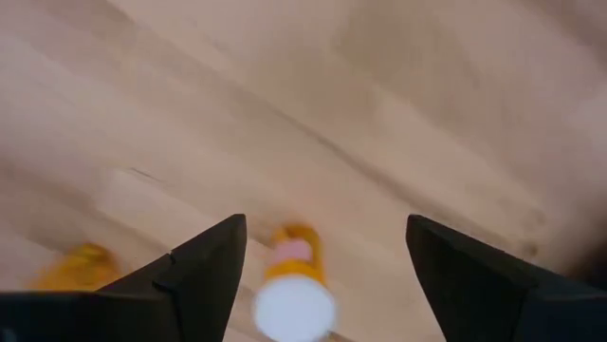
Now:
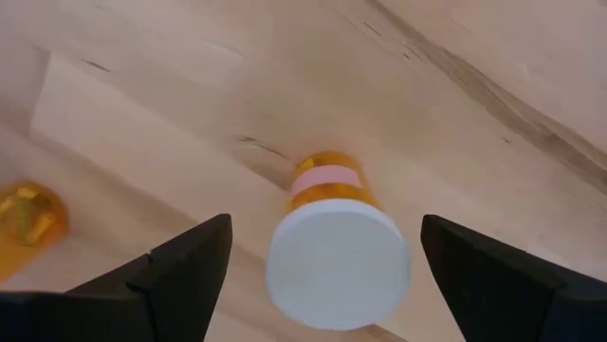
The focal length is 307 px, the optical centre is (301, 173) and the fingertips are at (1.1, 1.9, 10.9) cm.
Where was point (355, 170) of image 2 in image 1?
[311, 244]
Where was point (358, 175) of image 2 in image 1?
[312, 249]
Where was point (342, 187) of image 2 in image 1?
[301, 262]
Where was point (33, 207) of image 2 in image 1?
[94, 261]
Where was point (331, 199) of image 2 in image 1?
[292, 273]
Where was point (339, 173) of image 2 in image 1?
[301, 249]
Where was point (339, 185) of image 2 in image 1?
[299, 260]
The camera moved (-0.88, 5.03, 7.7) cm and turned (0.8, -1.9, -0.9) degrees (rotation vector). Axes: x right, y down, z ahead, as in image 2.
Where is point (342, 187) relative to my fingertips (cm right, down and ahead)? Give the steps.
Same point in image 1: (301, 262)
Lens distortion: small
Without the rotation = (301, 262) rotated by (-0.8, 1.9, 0.9) degrees = (310, 267)
Shift in y = 267 - 187 = 80 px
Pixels from centre = 267 - 173 = 94 px
Depth = (focal length · move down - pixels from centre · move ahead) / shift = (307 · 5.03 - 94 · 7.7) / 80 = (1544.21 - 723.8) / 80 = 820.41 / 80 = 10.3 cm
Right of the camera = (x - centre x) · depth / focal length = (342 - 301) · 10.3 / 307 = 1.4 cm
Down from the camera = (y - centre y) · depth / focal length = (187 - 173) · 10.3 / 307 = 0.5 cm
Offset = (right, down, depth) - fingertips = (1.4, 0.5, 10.3) - (1.1, 1.9, 10.9) = (0.3, -1.4, -0.6) cm
Would closing now pinch that exact spot? maybe
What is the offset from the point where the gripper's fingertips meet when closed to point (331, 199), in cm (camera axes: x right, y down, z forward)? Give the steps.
Same point in image 1: (292, 273)
Lens distortion: small
Without the rotation = (292, 273) rotated by (-0.8, 1.9, 0.9) degrees = (301, 278)
Shift in y = 278 - 199 = 79 px
Pixels from centre = 278 - 173 = 105 px
Depth = (focal length · move down - pixels from centre · move ahead) / shift = (307 · 5.03 - 105 · 7.7) / 79 = (1544.21 - 808.5) / 79 = 735.71 / 79 = 9.3 cm
Right of the camera = (x - centre x) · depth / focal length = (331 - 301) · 9.3 / 307 = 0.9 cm
Down from the camera = (y - centre y) · depth / focal length = (199 - 173) · 9.3 / 307 = 0.8 cm
Offset = (right, down, depth) - fingertips = (0.9, 0.8, 9.3) - (1.1, 1.9, 10.9) = (-0.2, -1.1, -1.6) cm
Would closing now pinch that exact spot? maybe
